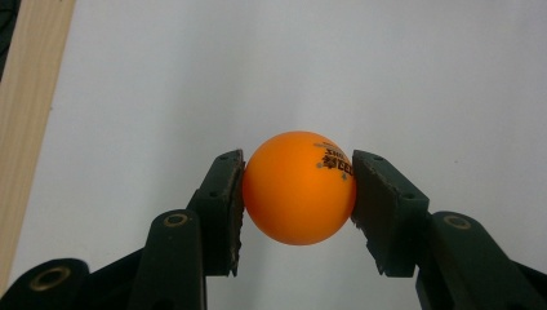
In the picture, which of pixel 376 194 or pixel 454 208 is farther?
pixel 454 208

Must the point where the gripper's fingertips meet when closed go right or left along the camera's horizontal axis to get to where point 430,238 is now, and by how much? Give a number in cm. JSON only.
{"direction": "right", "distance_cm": 2.7}

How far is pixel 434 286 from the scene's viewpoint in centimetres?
6.2

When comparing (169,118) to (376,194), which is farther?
(169,118)

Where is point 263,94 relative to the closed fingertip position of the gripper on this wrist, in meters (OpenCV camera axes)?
(-0.018, -0.061, 0.135)

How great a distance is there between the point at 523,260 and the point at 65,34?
47.5 cm

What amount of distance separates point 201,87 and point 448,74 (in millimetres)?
210

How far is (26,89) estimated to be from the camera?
0.312 meters

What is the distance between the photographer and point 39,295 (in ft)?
0.155

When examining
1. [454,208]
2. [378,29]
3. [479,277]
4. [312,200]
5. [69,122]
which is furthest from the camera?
[69,122]

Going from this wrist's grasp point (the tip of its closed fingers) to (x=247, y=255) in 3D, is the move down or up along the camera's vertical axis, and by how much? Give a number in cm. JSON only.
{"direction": "down", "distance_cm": 7.7}

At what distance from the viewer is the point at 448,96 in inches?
8.70

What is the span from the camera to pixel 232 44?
26.0 centimetres

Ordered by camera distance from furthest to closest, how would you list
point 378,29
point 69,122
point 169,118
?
point 69,122
point 169,118
point 378,29

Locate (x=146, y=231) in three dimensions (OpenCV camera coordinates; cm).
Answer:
(-11.7, 7.0, 25.6)

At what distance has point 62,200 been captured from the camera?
276mm

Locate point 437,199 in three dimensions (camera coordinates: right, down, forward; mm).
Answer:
(127, 34, 214)

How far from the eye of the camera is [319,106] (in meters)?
0.239

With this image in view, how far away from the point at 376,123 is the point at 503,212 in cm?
11.3

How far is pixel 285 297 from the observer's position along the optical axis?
22.7cm

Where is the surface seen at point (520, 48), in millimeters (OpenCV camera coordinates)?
(191, -83, 215)

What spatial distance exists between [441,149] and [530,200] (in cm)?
7.0

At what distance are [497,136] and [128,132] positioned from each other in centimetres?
31.7

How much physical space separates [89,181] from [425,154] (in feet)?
1.002

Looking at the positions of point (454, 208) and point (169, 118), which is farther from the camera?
point (169, 118)

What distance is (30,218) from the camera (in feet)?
0.924

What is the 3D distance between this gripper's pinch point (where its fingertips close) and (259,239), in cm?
13.9
